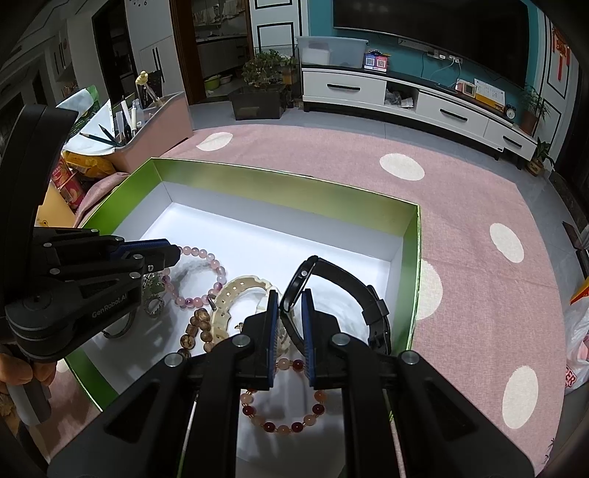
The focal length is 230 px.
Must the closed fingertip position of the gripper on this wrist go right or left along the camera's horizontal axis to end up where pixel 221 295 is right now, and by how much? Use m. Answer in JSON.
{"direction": "left", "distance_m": 0.054}

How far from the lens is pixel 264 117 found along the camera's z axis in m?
1.507

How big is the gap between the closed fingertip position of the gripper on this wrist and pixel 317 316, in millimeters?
37

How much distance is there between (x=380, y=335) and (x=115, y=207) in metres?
0.263

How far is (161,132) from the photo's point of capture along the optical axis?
13.48 inches

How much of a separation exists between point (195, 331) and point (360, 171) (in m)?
0.274

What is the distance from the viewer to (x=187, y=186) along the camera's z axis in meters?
0.227

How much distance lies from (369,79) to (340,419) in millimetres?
1694

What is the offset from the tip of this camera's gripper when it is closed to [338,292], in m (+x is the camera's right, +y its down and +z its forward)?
(0.038, 0.008, 0.052)

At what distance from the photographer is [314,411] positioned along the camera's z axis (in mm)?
119

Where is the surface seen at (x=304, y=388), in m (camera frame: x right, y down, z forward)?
(0.009, 0.105, 0.133)

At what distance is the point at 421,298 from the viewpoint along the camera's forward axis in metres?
0.172

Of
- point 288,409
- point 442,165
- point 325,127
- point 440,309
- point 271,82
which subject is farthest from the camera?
point 271,82

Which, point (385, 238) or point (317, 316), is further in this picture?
point (385, 238)

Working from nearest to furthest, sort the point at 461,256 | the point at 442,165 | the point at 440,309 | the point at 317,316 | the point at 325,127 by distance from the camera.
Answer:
the point at 317,316 → the point at 440,309 → the point at 461,256 → the point at 442,165 → the point at 325,127

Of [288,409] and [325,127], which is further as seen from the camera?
[325,127]

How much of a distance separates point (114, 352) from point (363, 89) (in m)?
1.737

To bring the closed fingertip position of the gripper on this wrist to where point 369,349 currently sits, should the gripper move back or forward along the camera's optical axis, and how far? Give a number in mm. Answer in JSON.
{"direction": "back", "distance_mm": 60}

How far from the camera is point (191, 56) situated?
1.715 m

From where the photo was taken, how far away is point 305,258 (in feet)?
0.669

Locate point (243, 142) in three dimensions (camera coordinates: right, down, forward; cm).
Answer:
(-8.3, -16.7, 36.2)

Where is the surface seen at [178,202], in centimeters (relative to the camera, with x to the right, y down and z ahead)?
(-14.4, -4.6, 26.1)

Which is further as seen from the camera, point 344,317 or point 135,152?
point 135,152

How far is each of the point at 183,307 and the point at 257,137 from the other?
0.308m

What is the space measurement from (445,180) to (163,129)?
0.495 metres

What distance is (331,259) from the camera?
201 millimetres

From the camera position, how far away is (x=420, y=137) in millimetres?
1300
